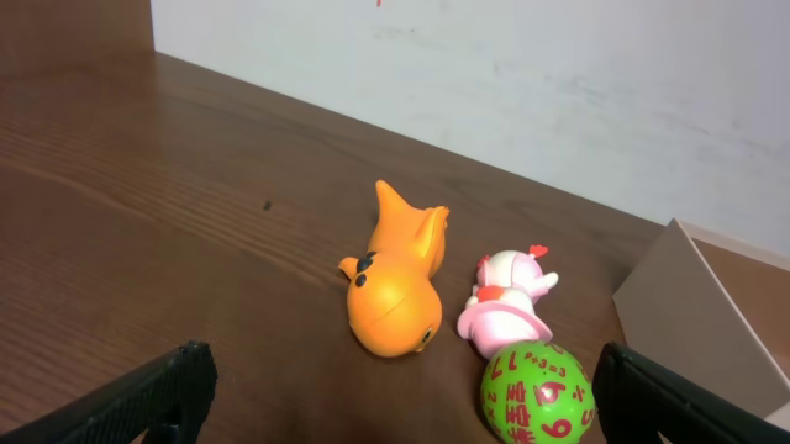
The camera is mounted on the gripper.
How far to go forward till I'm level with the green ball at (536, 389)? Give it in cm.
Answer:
Around 9 cm forward.
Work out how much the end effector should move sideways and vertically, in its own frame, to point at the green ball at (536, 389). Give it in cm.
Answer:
The gripper should go 8 cm right and 11 cm down.
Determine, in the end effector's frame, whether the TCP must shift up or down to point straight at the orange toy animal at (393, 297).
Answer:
The gripper should go down.
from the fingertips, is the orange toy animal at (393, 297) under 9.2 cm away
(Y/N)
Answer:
N.
